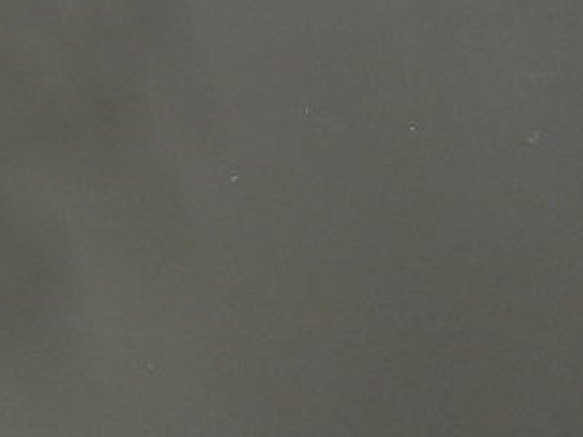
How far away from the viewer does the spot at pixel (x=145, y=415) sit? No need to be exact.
about 39 cm
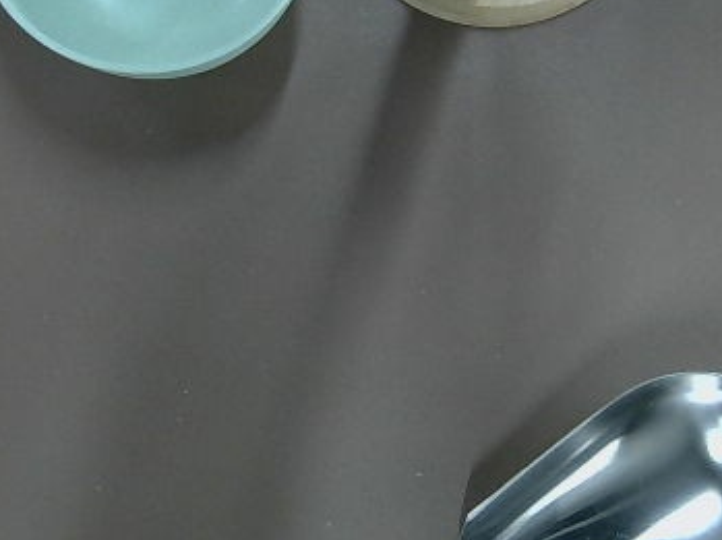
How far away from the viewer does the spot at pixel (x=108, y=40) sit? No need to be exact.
about 41 cm
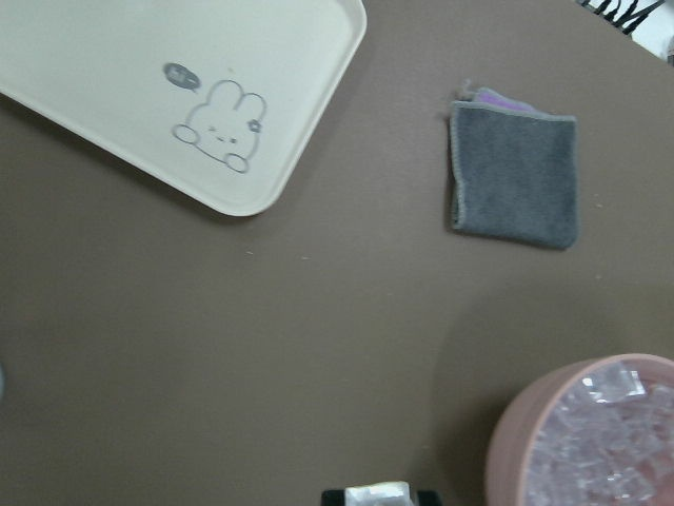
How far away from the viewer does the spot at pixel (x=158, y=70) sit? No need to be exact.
about 36 cm
